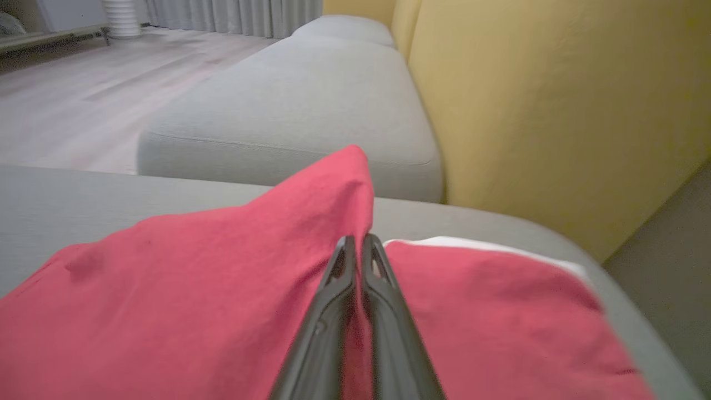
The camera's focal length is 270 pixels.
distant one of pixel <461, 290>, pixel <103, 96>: Pixel <103, 96>
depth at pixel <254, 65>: 713mm
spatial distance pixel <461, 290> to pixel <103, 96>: 1913mm
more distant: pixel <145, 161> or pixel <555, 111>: Pixel <145, 161>
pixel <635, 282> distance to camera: 449mm
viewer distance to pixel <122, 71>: 1667mm
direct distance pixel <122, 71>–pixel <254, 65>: 1634mm
